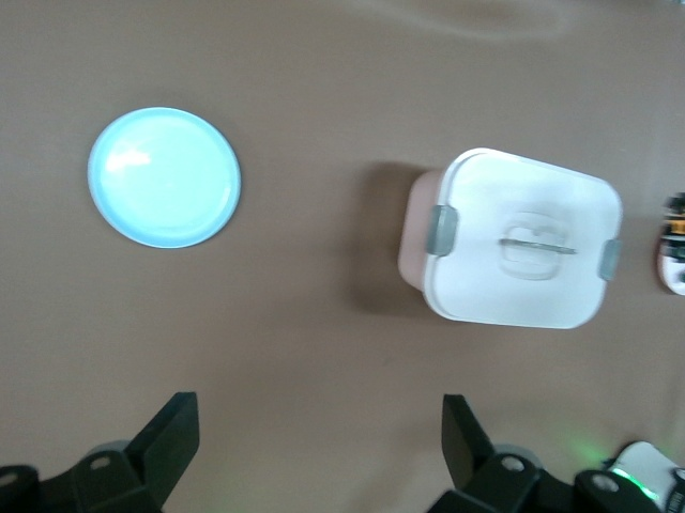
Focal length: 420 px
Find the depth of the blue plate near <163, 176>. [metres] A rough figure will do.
0.56 metres
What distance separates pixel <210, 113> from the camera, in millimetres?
575 millimetres
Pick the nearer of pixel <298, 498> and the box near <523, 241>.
the box near <523, 241>
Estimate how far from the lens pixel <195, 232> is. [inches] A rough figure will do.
23 inches
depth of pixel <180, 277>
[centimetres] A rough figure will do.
59 centimetres
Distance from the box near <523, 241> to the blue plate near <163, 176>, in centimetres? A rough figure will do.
51 centimetres
